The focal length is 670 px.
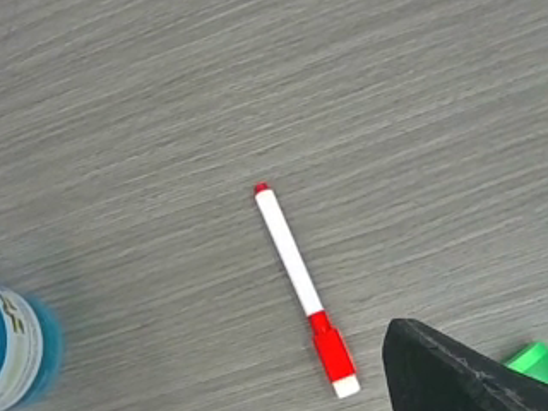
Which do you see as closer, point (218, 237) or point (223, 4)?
point (218, 237)

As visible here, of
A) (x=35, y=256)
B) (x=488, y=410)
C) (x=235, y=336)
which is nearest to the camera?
(x=488, y=410)

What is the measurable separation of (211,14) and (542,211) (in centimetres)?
20.1

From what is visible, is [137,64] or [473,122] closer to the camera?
[473,122]

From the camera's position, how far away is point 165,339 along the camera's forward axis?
13.32 inches

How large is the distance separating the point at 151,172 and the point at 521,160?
0.612ft

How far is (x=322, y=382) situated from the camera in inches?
12.78

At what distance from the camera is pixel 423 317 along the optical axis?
327mm

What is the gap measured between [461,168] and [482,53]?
0.201 feet

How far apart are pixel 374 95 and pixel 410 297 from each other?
0.10 m

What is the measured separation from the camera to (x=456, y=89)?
353mm

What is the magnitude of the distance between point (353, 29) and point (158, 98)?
0.11m

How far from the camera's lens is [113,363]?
33.8 centimetres

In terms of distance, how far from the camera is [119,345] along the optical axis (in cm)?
34.0

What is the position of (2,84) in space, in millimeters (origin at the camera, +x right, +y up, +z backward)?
(-160, 71, -386)

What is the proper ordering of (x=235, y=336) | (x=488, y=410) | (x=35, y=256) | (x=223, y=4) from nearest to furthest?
(x=488, y=410) < (x=235, y=336) < (x=35, y=256) < (x=223, y=4)

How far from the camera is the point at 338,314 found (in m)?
0.33

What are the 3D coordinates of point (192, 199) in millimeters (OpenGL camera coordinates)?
(-44, 3, -355)

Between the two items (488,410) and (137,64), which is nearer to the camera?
(488,410)

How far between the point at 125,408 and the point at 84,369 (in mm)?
30

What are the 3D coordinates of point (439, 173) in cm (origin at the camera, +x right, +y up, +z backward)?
(8.1, 1.5, -34.4)

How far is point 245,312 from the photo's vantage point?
337 millimetres

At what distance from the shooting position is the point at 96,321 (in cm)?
34.5
